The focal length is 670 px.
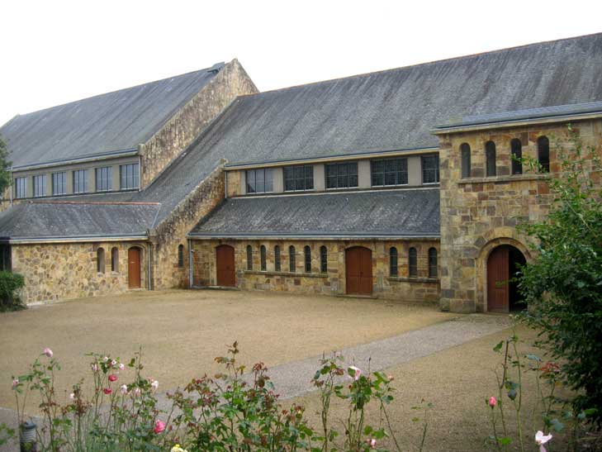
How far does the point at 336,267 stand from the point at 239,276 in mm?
5589

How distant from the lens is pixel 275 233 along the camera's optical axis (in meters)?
28.9

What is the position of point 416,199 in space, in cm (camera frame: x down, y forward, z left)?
(-106, 2719, -466)

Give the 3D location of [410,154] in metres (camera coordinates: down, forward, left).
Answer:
(-2.95, 27.98, -4.52)

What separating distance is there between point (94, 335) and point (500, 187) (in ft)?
41.7

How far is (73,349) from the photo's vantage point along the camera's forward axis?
16.8 meters

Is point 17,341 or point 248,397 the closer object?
point 248,397

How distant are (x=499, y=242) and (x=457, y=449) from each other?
1295 centimetres

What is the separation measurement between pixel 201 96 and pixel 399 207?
17.2 metres

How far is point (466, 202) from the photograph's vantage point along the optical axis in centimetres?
2120

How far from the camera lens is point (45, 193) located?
142ft

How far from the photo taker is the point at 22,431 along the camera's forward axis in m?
7.11

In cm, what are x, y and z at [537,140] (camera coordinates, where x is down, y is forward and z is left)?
(-254, 1994, -698)

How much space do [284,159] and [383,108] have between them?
17.2 ft

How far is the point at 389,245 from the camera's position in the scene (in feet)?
84.2

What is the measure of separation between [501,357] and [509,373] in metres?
1.71

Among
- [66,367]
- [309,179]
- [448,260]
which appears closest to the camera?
[66,367]

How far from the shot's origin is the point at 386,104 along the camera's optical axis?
32.0 meters

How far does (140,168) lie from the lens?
122 ft

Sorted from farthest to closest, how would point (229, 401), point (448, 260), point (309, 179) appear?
1. point (309, 179)
2. point (448, 260)
3. point (229, 401)

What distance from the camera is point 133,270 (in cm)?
3097

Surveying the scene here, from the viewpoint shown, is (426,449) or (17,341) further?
(17,341)

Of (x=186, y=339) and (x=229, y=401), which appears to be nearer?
(x=229, y=401)
